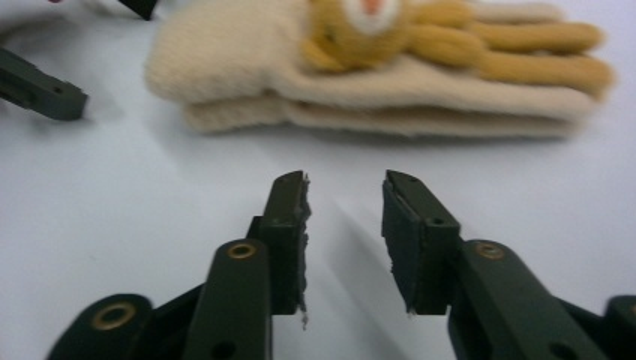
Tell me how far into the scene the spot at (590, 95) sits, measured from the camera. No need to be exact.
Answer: 5 inches
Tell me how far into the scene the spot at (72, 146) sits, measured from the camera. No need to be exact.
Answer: 6 inches
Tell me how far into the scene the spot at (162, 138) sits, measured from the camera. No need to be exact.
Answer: 6 inches
